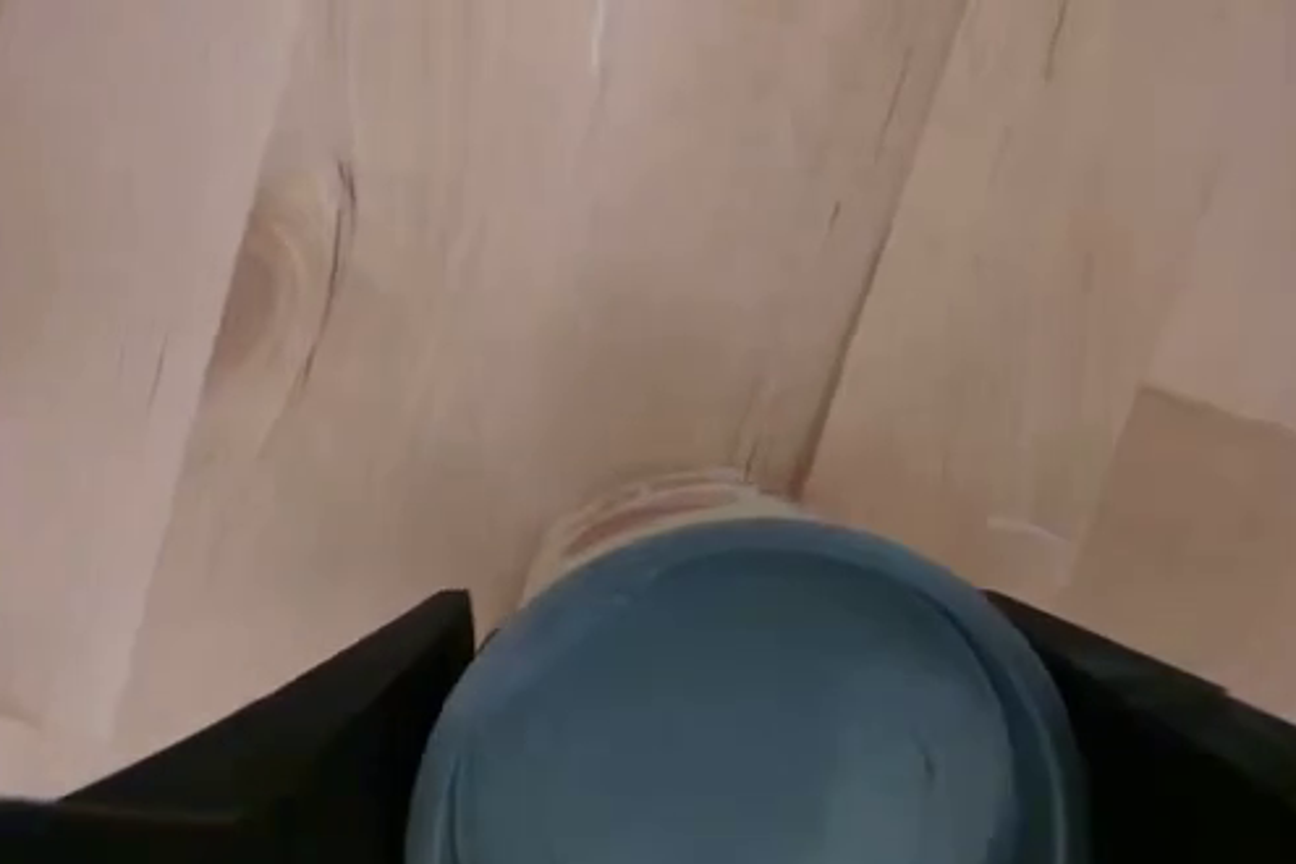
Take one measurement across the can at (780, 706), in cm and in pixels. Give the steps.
Actual size ≈ 5.8 cm
Edges: (443, 706), (1064, 706)
Size in pixels = 1064 - 443 = 621 px
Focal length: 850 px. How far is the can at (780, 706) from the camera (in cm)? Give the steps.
Depth = focal length × actual size / size in pixels = 850 × 5.8 / 621 = 7.9 cm
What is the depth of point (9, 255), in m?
0.124
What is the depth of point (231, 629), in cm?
13.1
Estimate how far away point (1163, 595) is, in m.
0.136
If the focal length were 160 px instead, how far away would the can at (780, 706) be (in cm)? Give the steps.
Depth = focal length × actual size / size in pixels = 160 × 5.8 / 621 = 1.5 cm
